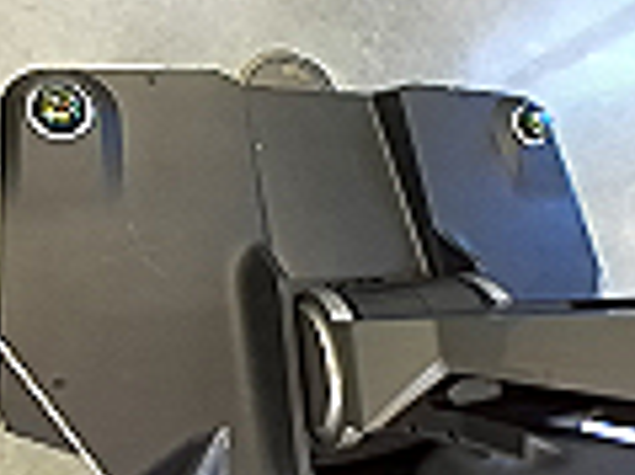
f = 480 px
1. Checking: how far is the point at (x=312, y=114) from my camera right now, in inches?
Approx. 22.7 in.
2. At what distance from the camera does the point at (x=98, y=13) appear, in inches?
Approx. 29.8 in.
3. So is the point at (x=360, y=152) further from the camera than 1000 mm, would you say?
No.
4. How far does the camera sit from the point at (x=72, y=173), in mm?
Approx. 410 mm.
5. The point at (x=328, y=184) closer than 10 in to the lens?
No.
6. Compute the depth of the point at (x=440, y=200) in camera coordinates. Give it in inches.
Approx. 21.7 in.
